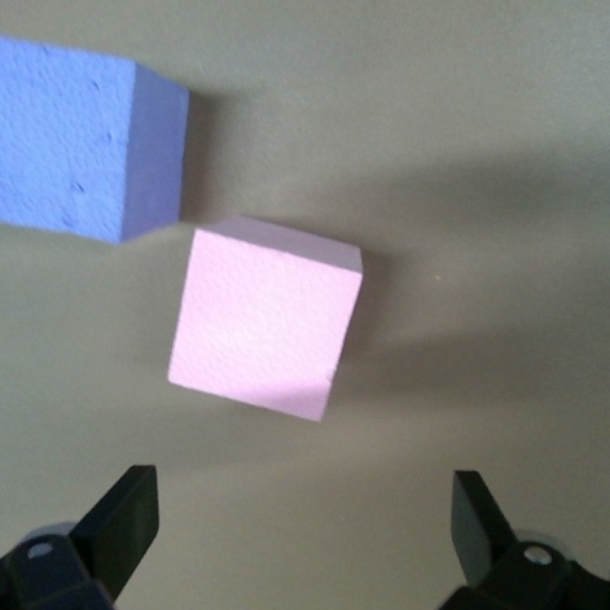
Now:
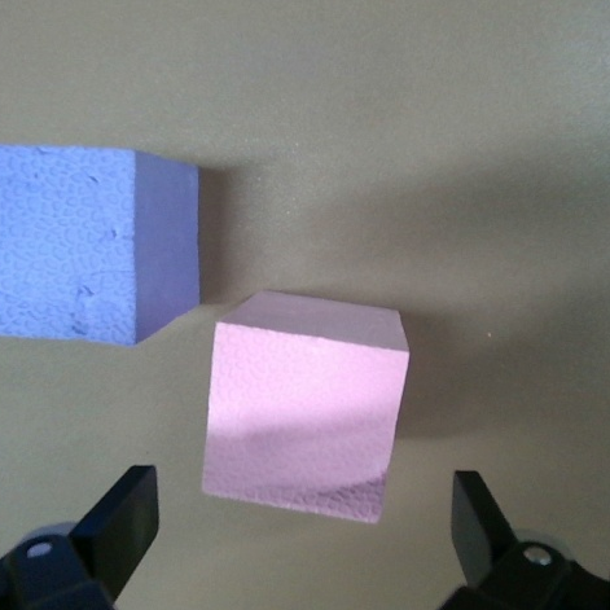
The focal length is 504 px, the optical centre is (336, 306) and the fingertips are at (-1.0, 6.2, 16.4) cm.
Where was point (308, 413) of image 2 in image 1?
[268, 319]
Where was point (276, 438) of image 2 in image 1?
[237, 338]
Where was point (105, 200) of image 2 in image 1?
[104, 105]
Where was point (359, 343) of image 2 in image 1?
[320, 262]
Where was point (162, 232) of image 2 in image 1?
[152, 145]
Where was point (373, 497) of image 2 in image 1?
[318, 398]
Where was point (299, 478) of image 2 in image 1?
[255, 375]
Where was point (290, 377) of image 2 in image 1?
[257, 285]
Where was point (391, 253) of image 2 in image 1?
[359, 194]
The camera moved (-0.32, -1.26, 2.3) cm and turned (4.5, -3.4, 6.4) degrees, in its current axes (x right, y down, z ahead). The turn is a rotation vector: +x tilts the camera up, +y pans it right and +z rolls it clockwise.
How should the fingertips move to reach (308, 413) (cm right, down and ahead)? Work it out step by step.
In image 1: (268, 319)
Lens distortion: small
With the camera's turn undone = (268, 319) rotated by (-4.5, 3.4, -6.4) degrees = (302, 364)
Parallax in y = 364 - 413 = -49 px
Pixels from centre = 364 - 306 = 58 px
Depth = (focal length · move down - pixels from centre · move ahead) / parallax = (504 · (-1.26) - 58 · 2.3) / (-49) = (-635.04 - 133.4) / (-49) = -768.44 / (-49) = 15.7 cm
Right of the camera = (x - centre x) · depth / focal length = (308 - 336) · 15.7 / 504 = -0.9 cm
Down from the camera = (y - centre y) · depth / focal length = (413 - 306) · 15.7 / 504 = 3.3 cm
From the fingertips = (right, down, depth) - fingertips = (-0.9, 3.3, 15.7) - (-1.0, 6.2, 16.4) = (0.1, -2.9, -0.7) cm
Is that point where the fingertips would close? no
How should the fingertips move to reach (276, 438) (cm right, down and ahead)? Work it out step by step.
In image 1: (237, 338)
Lens distortion: small
With the camera's turn undone = (237, 338) rotated by (-4.5, 3.4, -6.4) degrees = (273, 387)
Parallax in y = 387 - 438 = -51 px
Pixels from centre = 387 - 306 = 81 px
Depth = (focal length · move down - pixels from centre · move ahead) / parallax = (504 · (-1.26) - 81 · 2.3) / (-51) = (-635.04 - 186.3) / (-51) = -821.34 / (-51) = 16.1 cm
Right of the camera = (x - centre x) · depth / focal length = (276 - 336) · 16.1 / 504 = -1.9 cm
Down from the camera = (y - centre y) · depth / focal length = (438 - 306) · 16.1 / 504 = 4.2 cm
From the fingertips = (right, down, depth) - fingertips = (-1.9, 4.2, 16.1) - (-1.0, 6.2, 16.4) = (-0.9, -2.0, -0.3) cm
Is that point where the fingertips would close? no
